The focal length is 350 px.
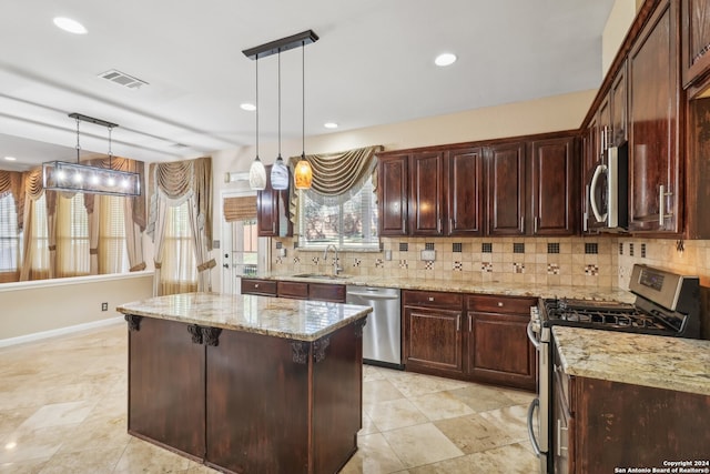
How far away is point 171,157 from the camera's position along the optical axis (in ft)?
19.9

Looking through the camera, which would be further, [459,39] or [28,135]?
[28,135]

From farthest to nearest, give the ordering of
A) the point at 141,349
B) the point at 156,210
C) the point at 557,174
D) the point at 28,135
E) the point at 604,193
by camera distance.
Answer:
1. the point at 156,210
2. the point at 28,135
3. the point at 557,174
4. the point at 141,349
5. the point at 604,193

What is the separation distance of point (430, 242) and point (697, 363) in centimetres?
285

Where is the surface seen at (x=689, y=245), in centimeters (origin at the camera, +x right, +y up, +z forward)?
(183, -5, 194)

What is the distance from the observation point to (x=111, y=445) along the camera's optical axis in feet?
7.84

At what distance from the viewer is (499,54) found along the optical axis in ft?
9.07

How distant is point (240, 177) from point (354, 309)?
3.94m

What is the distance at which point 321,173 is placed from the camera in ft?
15.4

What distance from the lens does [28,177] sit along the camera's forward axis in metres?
7.11

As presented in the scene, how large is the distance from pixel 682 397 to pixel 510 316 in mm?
1967

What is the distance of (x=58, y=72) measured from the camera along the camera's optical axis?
3014mm

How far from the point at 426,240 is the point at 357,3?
2.63 m

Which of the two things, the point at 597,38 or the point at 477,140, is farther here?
the point at 477,140

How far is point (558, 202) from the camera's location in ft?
10.7

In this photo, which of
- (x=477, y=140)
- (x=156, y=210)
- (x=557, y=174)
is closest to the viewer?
(x=557, y=174)

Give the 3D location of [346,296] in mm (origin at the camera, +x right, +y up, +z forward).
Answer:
(-92, -666, 3928)

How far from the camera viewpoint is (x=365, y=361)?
3.88 m

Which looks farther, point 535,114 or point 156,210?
point 156,210

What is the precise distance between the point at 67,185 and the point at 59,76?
4.97 ft

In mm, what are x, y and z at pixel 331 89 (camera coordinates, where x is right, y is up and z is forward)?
(-229, 1416, 3391)

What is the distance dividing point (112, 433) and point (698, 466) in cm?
326

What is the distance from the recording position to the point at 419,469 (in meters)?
2.17
